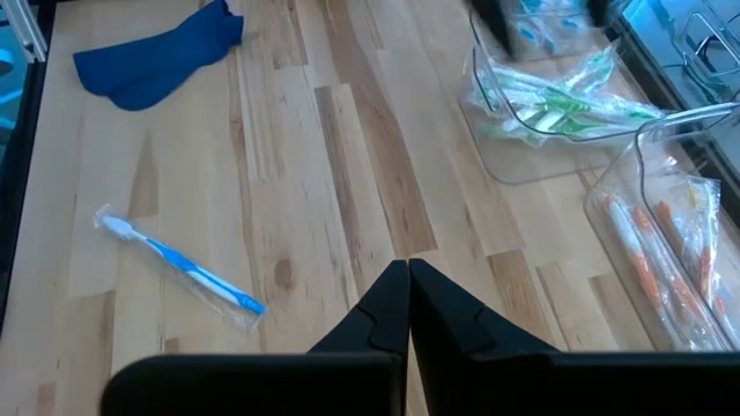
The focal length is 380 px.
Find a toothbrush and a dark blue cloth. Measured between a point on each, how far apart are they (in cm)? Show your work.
Toothbrush: pixel (216, 284), depth ≈ 34.8 cm
Dark blue cloth: pixel (134, 71), depth ≈ 44.4 cm
Gap across the image ≈ 27.5 cm
Depth gap = 44.4 − 34.8 = 9.6 cm
Straight-line distance = √(gap across the image² + depth gap²) = √(27.5² + 9.6²) = 29.1 cm
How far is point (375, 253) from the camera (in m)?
0.370
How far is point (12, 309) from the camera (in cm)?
33.7
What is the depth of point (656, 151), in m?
0.430
